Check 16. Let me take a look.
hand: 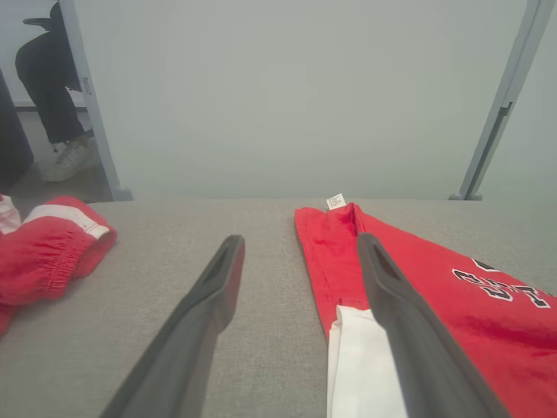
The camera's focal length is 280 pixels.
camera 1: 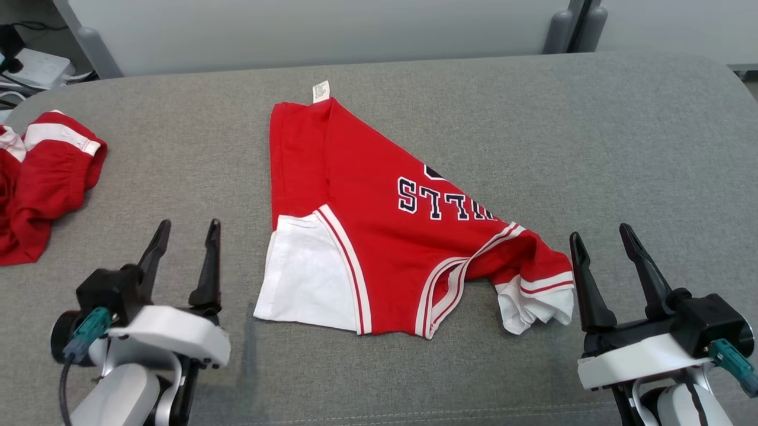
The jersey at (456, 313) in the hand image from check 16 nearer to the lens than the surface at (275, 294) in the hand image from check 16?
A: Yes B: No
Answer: A: Yes
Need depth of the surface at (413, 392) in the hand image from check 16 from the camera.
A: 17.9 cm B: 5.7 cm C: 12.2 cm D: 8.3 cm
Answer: B: 5.7 cm
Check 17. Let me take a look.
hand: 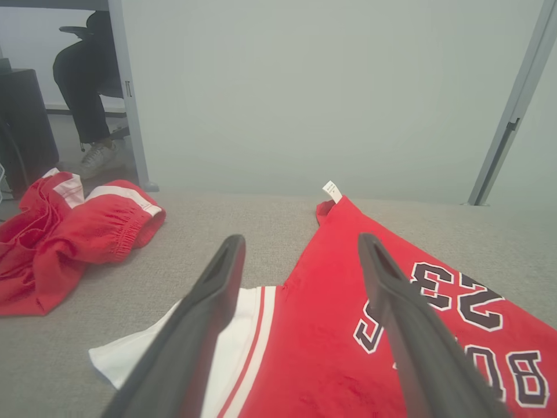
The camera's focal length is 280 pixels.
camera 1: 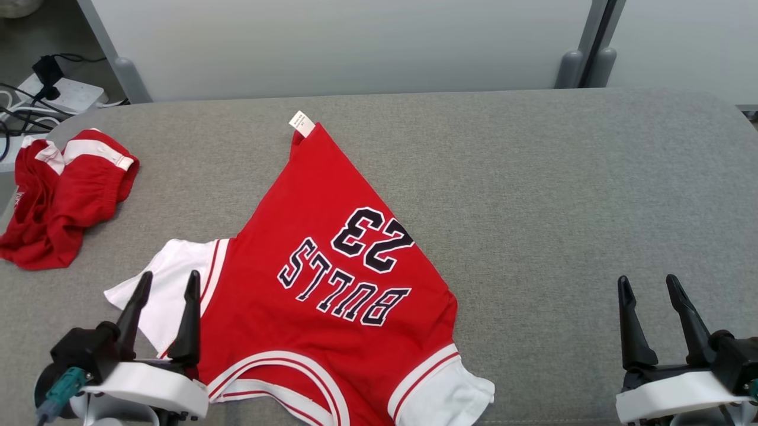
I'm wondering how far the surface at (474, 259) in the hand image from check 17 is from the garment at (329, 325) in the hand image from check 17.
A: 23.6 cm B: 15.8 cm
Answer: A: 23.6 cm
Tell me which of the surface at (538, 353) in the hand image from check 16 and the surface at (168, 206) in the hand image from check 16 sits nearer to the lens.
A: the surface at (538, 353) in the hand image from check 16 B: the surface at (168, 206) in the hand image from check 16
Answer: A: the surface at (538, 353) in the hand image from check 16
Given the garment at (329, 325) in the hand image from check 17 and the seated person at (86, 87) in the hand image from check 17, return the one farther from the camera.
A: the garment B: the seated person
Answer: B: the seated person
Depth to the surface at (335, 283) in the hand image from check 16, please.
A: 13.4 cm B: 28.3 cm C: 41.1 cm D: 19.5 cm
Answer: B: 28.3 cm
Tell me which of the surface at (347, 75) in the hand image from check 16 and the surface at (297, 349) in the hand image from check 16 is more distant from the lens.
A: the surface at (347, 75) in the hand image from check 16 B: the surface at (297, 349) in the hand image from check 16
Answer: A: the surface at (347, 75) in the hand image from check 16
